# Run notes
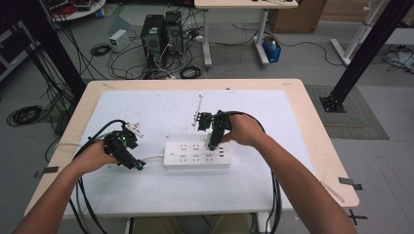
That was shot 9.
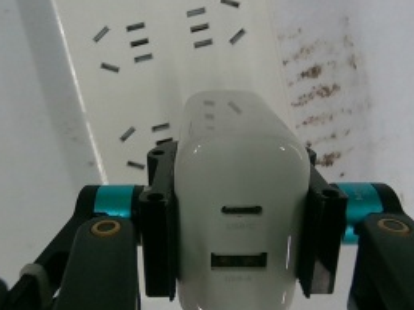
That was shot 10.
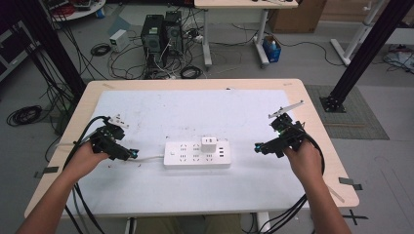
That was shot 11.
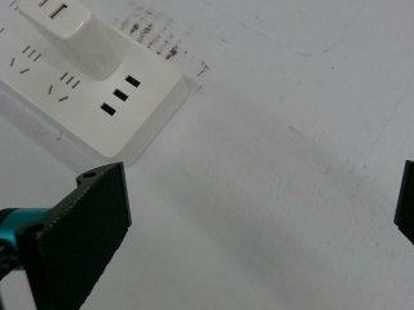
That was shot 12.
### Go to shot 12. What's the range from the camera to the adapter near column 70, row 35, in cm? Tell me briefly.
That's 17.7 centimeters.

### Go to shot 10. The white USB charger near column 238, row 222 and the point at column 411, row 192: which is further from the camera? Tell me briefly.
The point at column 411, row 192, I'd say.

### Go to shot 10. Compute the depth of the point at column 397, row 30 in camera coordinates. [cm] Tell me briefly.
Somewhere near 17.3 centimeters.

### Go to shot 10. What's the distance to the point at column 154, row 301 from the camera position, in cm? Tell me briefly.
It's about 18.9 centimeters away.

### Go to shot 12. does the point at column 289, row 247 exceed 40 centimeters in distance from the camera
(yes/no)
no

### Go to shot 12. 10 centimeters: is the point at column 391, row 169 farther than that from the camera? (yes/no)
yes

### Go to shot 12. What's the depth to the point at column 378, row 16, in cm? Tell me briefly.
24.7 centimeters, roughly.

